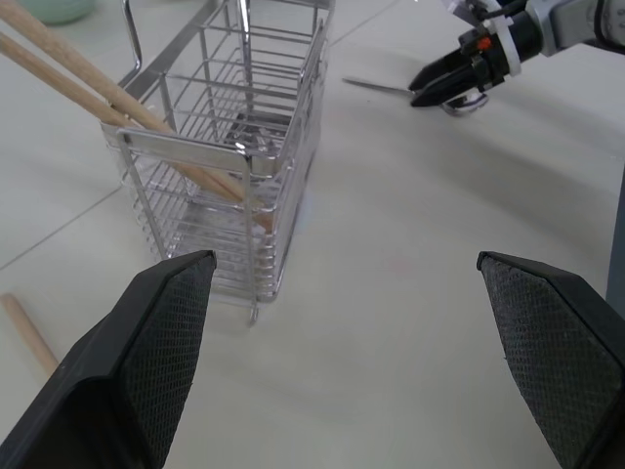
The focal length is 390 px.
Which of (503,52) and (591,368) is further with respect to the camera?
(503,52)

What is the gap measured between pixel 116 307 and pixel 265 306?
21.3 cm

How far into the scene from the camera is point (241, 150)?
0.536 feet

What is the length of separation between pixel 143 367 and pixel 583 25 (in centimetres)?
44.9

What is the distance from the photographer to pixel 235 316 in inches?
10.64

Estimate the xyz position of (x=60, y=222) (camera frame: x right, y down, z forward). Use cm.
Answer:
(-20.4, -1.2, 30.7)

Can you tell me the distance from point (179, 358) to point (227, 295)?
0.682 ft

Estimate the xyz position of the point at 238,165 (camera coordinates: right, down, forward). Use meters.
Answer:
(-0.032, -0.031, 0.168)

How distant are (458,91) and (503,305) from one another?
0.379 m

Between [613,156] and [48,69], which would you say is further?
[613,156]

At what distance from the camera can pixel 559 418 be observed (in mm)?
70

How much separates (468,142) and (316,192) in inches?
7.46

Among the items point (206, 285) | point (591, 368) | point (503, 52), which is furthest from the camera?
point (503, 52)

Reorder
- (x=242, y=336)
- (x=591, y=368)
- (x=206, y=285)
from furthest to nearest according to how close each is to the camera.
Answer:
(x=242, y=336), (x=206, y=285), (x=591, y=368)

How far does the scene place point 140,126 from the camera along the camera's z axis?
0.188 m

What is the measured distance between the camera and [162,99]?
227 millimetres

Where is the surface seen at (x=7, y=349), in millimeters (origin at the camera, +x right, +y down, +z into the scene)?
(-191, 70, 238)

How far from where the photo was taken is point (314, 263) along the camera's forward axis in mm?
304

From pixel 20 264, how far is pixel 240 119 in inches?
8.60

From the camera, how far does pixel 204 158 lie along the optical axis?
169mm

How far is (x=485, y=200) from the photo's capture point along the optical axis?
0.363 m

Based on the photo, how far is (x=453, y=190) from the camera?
1.209ft

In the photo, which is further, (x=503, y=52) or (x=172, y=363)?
(x=503, y=52)
